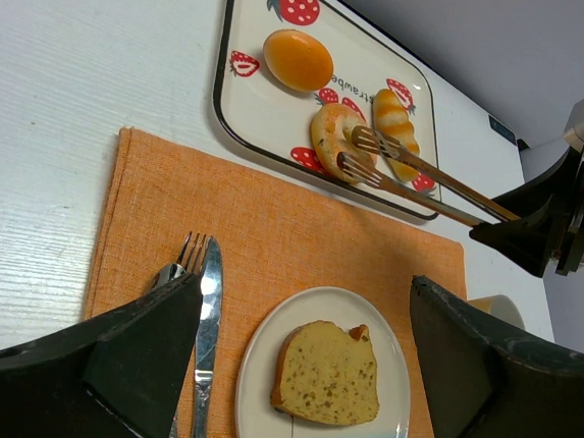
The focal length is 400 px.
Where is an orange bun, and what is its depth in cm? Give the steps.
Pixel: (298, 59)
Opposite edges: (272, 34), (323, 85)
Size in the image = √((323 − 272)² + (85 − 34)²) = 72 px
True size ≈ 7.8 cm
Distance = focal length × true size ÷ size in the image = 400 × 7.8 ÷ 72 = 43.3 cm
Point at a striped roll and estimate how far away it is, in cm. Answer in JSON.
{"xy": [392, 117], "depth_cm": 52.6}
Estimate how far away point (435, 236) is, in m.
0.544
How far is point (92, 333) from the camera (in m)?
0.087
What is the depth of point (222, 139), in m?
0.383
